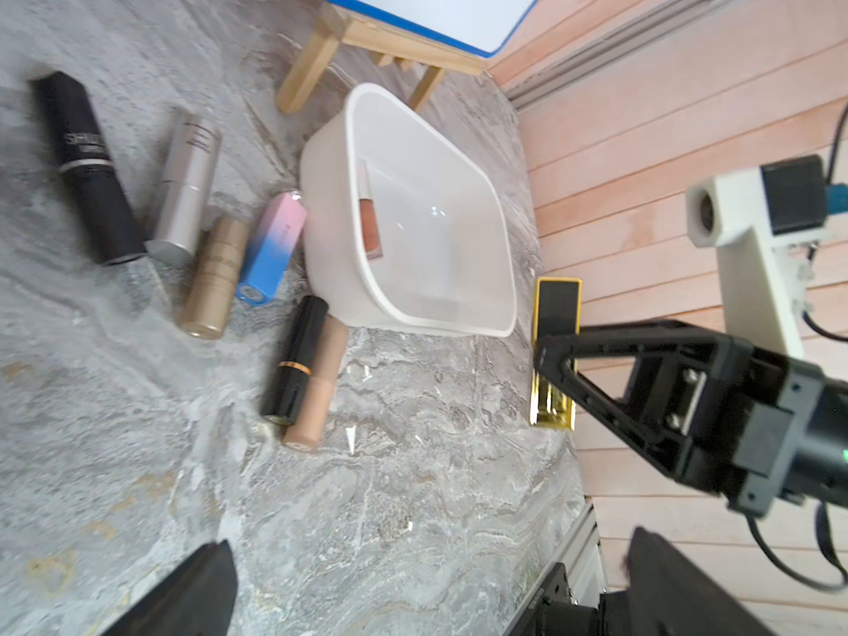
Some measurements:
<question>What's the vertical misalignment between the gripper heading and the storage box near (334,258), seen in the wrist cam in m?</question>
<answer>up 0.001 meters</answer>
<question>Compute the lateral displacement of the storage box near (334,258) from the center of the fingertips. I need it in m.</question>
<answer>left 0.059 meters</answer>
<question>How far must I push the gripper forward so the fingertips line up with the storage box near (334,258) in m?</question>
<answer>0.186 meters</answer>
